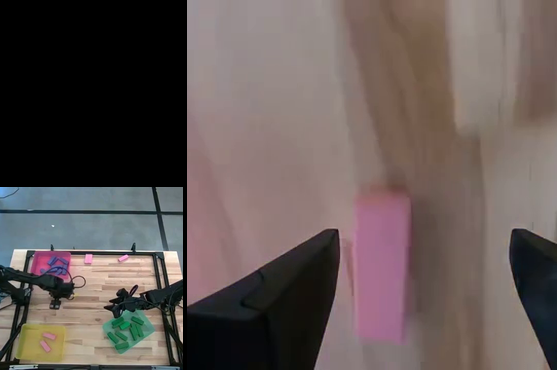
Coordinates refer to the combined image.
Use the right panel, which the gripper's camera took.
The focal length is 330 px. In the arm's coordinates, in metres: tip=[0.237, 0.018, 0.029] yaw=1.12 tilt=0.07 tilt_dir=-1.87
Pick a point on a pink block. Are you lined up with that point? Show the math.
Pink block: pixel (380, 261)
Going straight down, the gripper lands at: (427, 197)
Gap right in the picture ≈ -0.021 m
Gap up in the picture ≈ -0.026 m
Picture right, in the arm's axes = (cos(yaw), sin(yaw)) = (cos(1.12), sin(1.12)) = (0.436, 0.900)
Picture up, in the arm's axes = (-sin(yaw), cos(yaw)) = (-0.900, 0.436)
Move = gap right * picture right + gap up * picture up = -0.021 * (0.436, 0.900) + (-0.026) * (-0.900, 0.436) = (0.014, -0.030) m
Goal = tip + move = (0.237, 0.018) + (0.014, -0.030) = (0.251, -0.012) m
Distance to move = sqrt(0.014^2 + (-0.030)^2) = 0.033 m
Lined up (within 0.02 m)? 0.033 >= 0.02, so no
